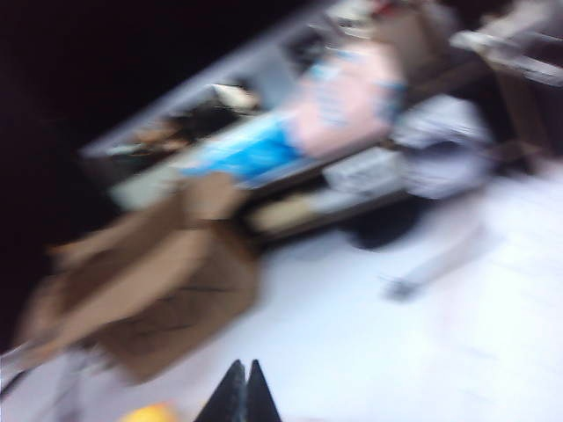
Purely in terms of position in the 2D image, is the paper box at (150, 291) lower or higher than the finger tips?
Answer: higher
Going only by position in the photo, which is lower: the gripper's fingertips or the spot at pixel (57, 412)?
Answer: the spot at pixel (57, 412)
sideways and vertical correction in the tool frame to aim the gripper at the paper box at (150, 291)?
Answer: left 0.123 m, down 0.180 m
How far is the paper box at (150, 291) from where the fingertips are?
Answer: about 0.306 m
